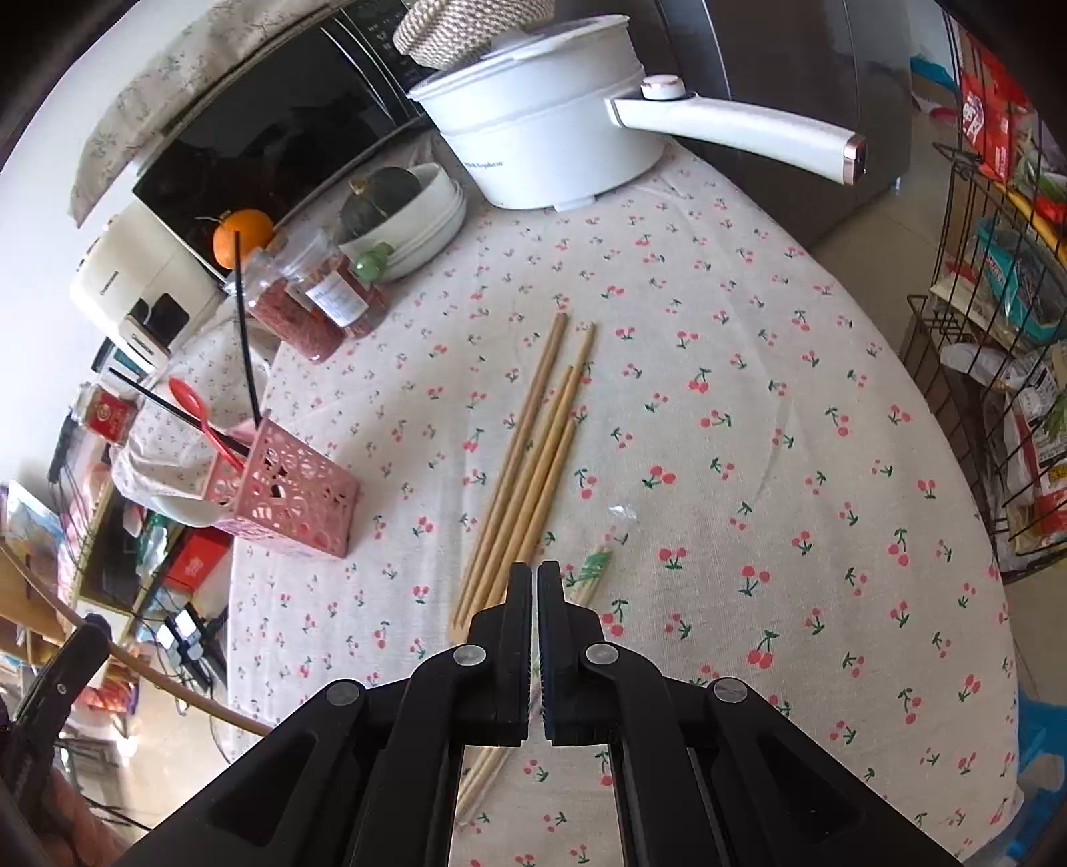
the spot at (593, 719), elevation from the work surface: 0.12 meters
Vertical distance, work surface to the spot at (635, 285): 0.00 meters
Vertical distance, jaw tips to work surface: 0.08 meters
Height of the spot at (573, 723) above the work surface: 0.13 meters
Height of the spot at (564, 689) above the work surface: 0.12 meters
